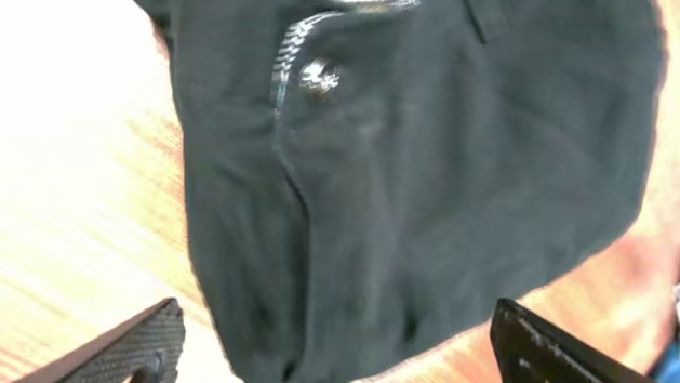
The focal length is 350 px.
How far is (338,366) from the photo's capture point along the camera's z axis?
0.727 feet

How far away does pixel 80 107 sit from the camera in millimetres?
143

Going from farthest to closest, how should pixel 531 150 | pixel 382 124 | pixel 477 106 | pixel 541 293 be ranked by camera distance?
1. pixel 541 293
2. pixel 531 150
3. pixel 477 106
4. pixel 382 124

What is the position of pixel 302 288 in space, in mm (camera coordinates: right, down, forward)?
(-21, 54, 197)

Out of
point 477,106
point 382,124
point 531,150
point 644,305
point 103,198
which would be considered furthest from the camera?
point 644,305

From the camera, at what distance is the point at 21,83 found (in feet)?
0.44

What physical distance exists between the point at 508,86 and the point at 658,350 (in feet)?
1.30

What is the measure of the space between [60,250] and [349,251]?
0.14 metres

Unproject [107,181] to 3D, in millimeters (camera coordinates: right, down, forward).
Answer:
(-102, -4, 152)

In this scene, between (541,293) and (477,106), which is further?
(541,293)

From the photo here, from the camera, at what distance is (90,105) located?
144 mm

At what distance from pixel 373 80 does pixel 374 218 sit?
0.08 metres

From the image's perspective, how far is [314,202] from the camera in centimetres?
19.2

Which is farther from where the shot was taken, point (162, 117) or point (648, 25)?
point (648, 25)

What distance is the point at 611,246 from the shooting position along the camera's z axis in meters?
0.32

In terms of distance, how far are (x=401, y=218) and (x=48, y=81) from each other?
0.600 ft

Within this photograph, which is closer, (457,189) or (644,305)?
(457,189)

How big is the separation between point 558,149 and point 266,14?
223 millimetres

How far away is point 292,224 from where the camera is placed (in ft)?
0.62

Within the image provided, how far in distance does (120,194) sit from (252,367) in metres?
0.12

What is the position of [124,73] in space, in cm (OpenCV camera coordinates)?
(-9.0, -5.0, 14.6)

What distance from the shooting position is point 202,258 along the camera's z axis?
0.571ft

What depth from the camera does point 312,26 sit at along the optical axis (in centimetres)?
17.3
